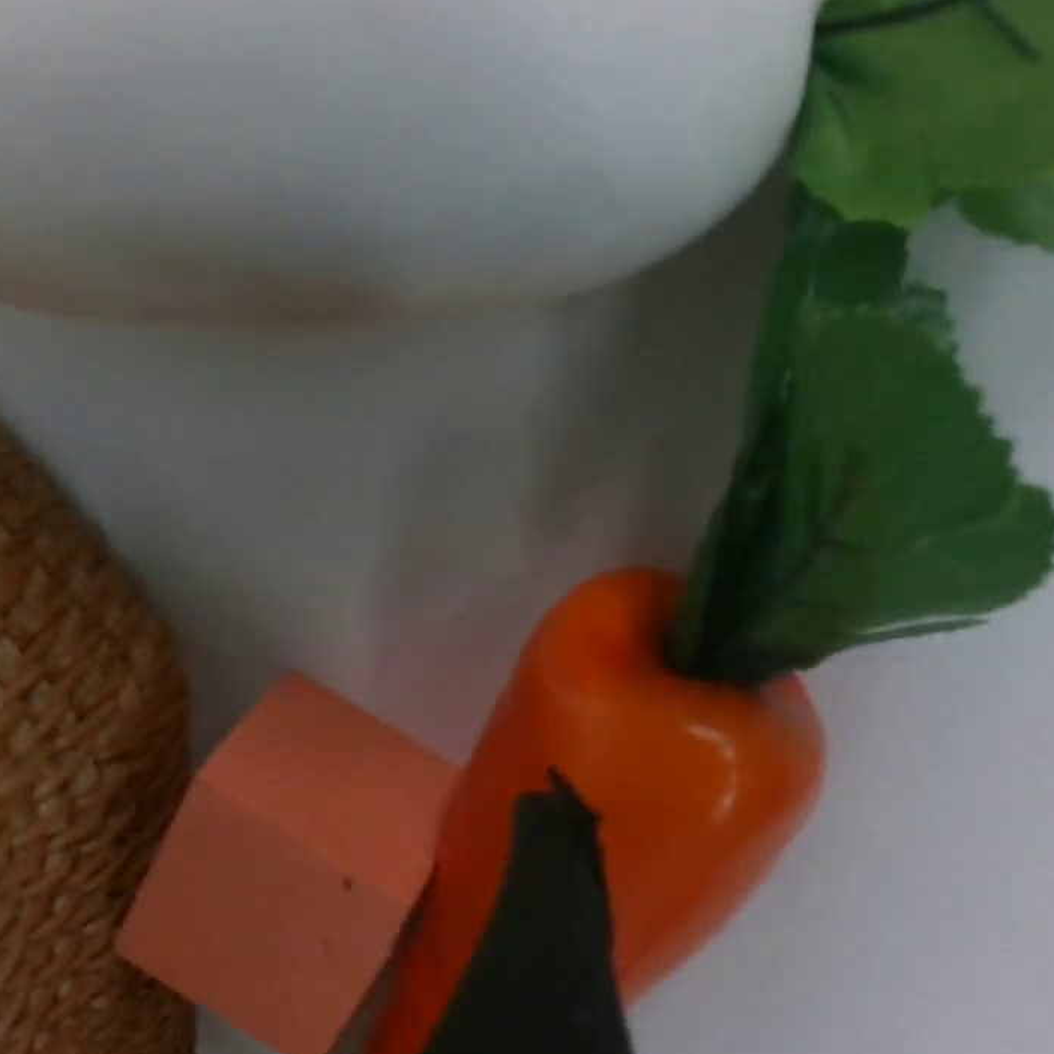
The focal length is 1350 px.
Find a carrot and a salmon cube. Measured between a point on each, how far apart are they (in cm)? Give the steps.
Carrot: at (647, 778), depth ≈ 15.2 cm
Salmon cube: at (281, 867), depth ≈ 17.3 cm
Offset across the image ≈ 4.6 cm
Depth offset = 17.3 - 15.2 = 2.1 cm
Straight-line distance = √(offset across the image² + depth offset²) = √(4.6² + 2.1²) = 5.1 cm
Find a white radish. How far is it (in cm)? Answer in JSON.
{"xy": [290, 147], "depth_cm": 14.1}
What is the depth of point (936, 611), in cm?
13.3
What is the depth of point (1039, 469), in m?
0.17
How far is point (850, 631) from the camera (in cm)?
13.9
